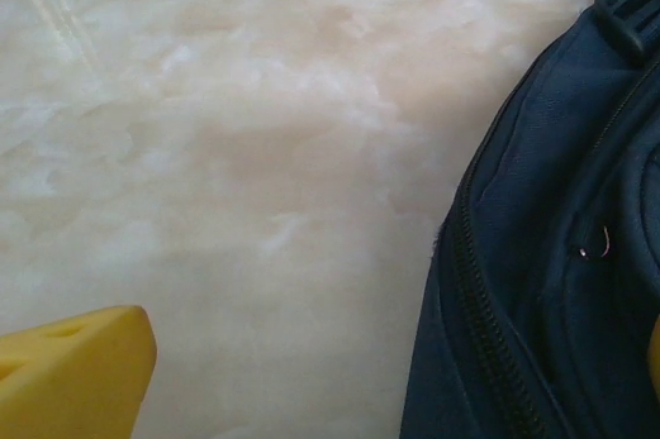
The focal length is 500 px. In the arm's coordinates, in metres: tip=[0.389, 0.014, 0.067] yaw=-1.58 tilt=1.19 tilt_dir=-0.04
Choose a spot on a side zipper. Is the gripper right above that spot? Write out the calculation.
Side zipper: at (475, 314)
Spot straight below the gripper: (385, 415)
Offset right in the image ~ 0.016 m
Offset up in the image ~ 0.008 m
Image right, in the arm's axes = (cos(yaw), sin(yaw)) = (cos(-1.58), sin(-1.58)) = (-0.009, -1.000)
Image up, in the arm's axes = (-sin(yaw), cos(yaw)) = (1.000, -0.009)
Move = offset right * image right + offset up * image up = 0.016 * (-0.009, -1.000) + 0.008 * (1.000, -0.009) = (0.008, -0.016) m
Target = tip + move = (0.389, 0.014) + (0.008, -0.016) = (0.397, -0.002) m
Distance to move = sqrt(0.008**2 + (-0.016)**2) = 0.018 m
Lined up (within 0.02 m)? 0.018 < 0.02, so yes
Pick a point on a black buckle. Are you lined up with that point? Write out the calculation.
Black buckle: at (630, 19)
Spot straight below the gripper: (385, 415)
Offset right in the image ~ 0.089 m
Offset up in the image ~ 0.131 m
Image right, in the arm's axes = (cos(yaw), sin(yaw)) = (cos(-1.58), sin(-1.58)) = (-0.009, -1.000)
Image up, in the arm's axes = (-sin(yaw), cos(yaw)) = (1.000, -0.009)
Move = offset right * image right + offset up * image up = 0.089 * (-0.009, -1.000) + 0.131 * (1.000, -0.009) = (0.130, -0.090) m
Target = tip + move = (0.389, 0.014) + (0.130, -0.090) = (0.519, -0.076) m
Distance to move = sqrt(0.130**2 + (-0.090)**2) = 0.158 m
Lined up (within 0.02 m)? 0.158 >= 0.02, so no
